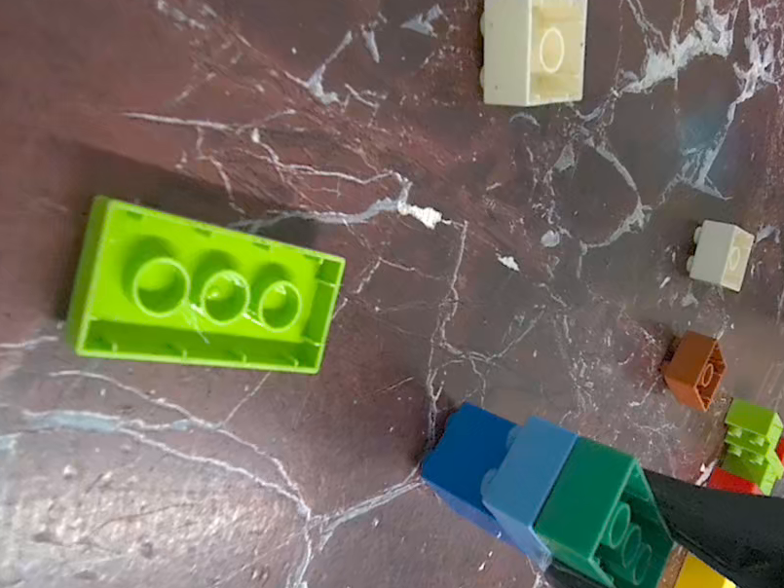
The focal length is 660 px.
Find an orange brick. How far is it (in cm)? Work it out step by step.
Location: (695, 370)
Opposite edges: (679, 402), (710, 337)
Size in pixels = √((710 - 679)² + (402 - 337)²) = 72 px
Real size ≈ 4.0 cm
Depth = focal length · real size / size in pixels = 660 · 4.0 / 72 = 36.7 cm
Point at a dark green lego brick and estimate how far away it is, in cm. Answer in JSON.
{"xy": [601, 538], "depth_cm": 19.4}
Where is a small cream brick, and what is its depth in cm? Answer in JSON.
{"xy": [723, 256], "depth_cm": 36.7}
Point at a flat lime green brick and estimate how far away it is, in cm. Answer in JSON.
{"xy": [206, 302], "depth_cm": 16.4}
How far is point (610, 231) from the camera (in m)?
0.312
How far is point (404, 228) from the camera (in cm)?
21.7
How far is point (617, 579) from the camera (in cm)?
21.0
